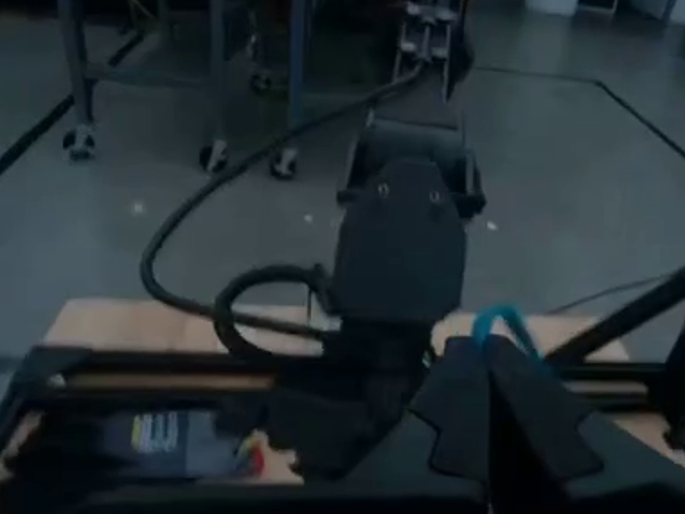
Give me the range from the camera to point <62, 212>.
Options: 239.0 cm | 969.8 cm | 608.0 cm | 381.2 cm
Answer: 239.0 cm
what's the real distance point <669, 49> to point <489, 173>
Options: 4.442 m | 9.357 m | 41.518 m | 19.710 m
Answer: 4.442 m
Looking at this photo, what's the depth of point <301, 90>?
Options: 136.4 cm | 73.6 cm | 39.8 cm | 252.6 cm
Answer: 252.6 cm
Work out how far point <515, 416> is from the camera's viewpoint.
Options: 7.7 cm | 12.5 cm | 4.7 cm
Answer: 7.7 cm
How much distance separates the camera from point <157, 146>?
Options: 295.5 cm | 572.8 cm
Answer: 295.5 cm
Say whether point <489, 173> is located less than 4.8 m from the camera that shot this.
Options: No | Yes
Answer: Yes
